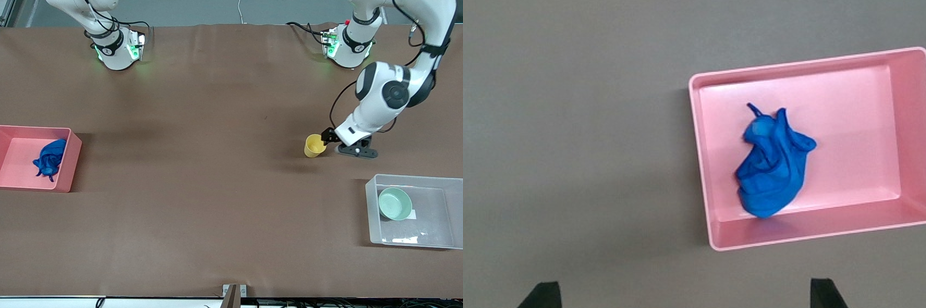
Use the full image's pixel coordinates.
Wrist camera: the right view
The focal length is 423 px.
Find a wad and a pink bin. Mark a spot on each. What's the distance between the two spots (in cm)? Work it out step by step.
Wad: at (772, 165), depth ≈ 62.3 cm
Pink bin: at (703, 176), depth ≈ 57.9 cm
Offset across the image ≈ 10.2 cm
Depth offset = 62.3 − 57.9 = 4.4 cm
Straight-line distance = √(offset across the image² + depth offset²) = √(10.2² + 4.4²) = 11.1 cm
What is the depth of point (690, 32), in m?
0.643
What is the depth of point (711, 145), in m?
0.658
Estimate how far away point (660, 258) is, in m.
0.672
